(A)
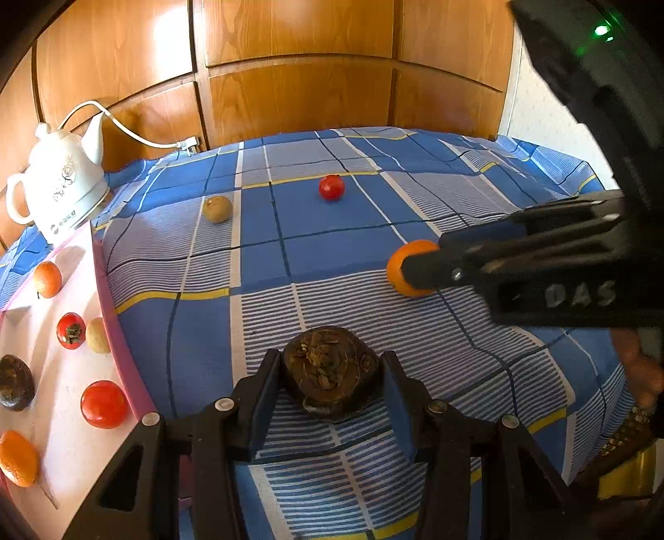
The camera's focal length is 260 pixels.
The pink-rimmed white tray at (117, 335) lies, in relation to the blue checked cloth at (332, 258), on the left side of it in the image.
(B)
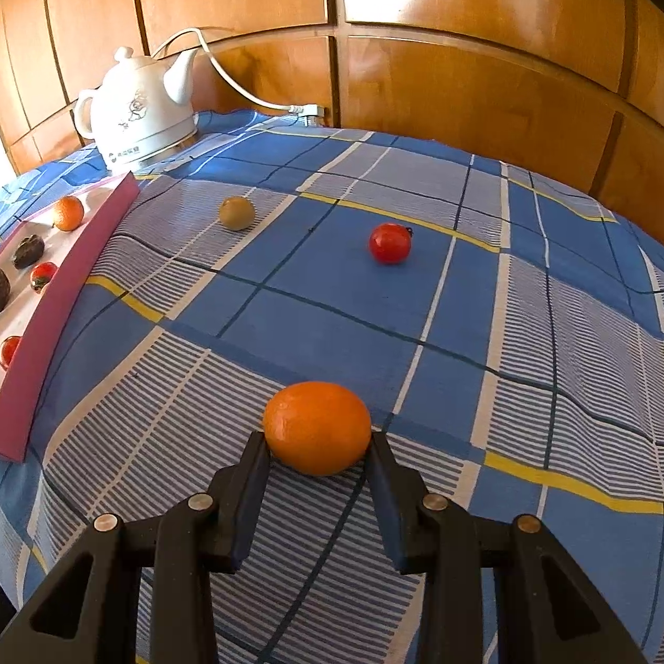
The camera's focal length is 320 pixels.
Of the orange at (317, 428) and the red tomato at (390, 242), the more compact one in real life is the red tomato.
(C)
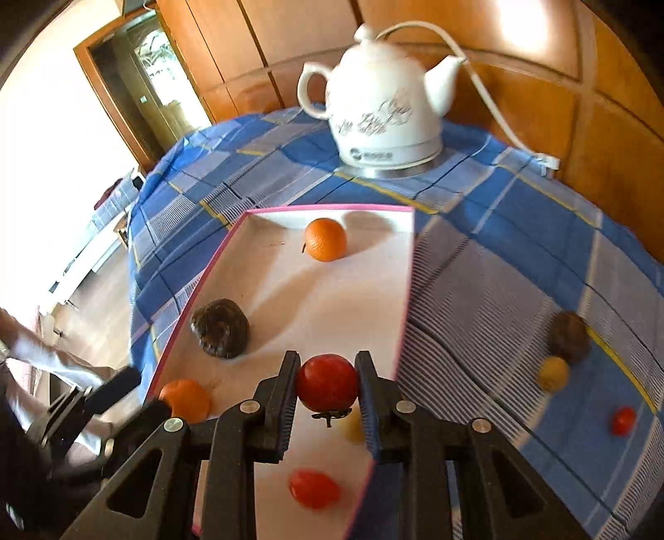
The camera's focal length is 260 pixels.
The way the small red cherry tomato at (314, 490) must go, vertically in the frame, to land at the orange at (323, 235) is up.
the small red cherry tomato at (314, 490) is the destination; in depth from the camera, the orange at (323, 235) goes closer
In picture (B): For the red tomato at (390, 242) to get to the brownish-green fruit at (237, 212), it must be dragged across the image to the left.
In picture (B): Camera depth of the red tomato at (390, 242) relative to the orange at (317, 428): farther.
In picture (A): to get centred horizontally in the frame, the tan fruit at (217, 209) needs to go right.
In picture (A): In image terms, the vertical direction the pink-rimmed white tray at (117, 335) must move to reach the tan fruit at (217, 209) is up.
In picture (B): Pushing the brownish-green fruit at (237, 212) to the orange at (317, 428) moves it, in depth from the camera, closer
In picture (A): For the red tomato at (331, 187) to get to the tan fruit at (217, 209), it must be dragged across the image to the left.
